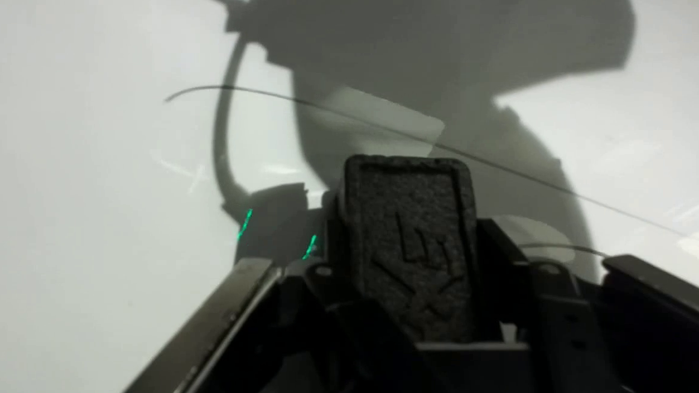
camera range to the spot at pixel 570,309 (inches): 4.0
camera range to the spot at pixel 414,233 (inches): 6.1
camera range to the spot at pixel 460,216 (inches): 6.3
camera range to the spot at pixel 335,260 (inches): 5.3
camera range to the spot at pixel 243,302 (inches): 4.1
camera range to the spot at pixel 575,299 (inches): 4.2
